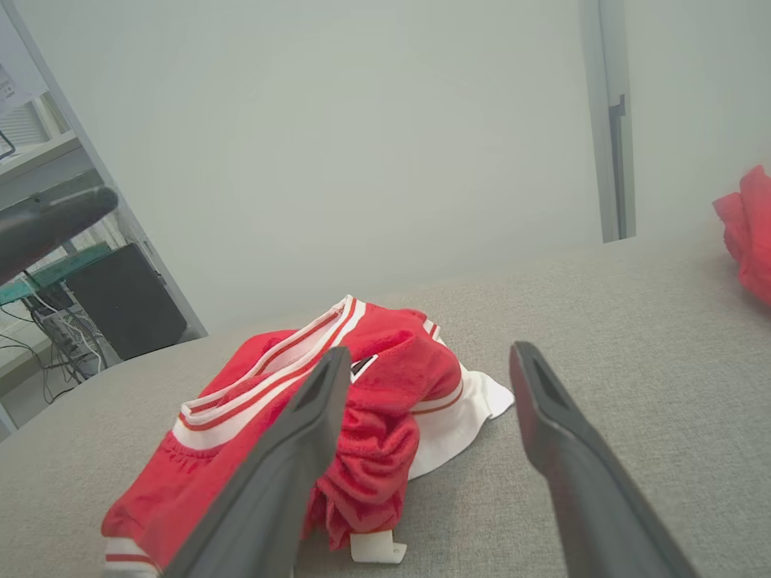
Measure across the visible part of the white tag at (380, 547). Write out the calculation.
Real size ≈ 3.0 cm
Edges: (350, 547), (406, 547)
Apparent size = 406 - 350 = 56 px
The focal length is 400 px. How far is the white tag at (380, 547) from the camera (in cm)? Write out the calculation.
Depth = focal length · real size / apparent size = 400 · 3.0 / 56 = 21.4 cm
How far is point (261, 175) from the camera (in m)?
0.773
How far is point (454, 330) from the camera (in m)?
0.379
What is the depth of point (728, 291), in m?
0.317
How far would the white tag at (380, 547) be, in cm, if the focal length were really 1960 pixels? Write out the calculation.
Depth = focal length · real size / apparent size = 1960 · 3.0 / 56 = 105.0 cm
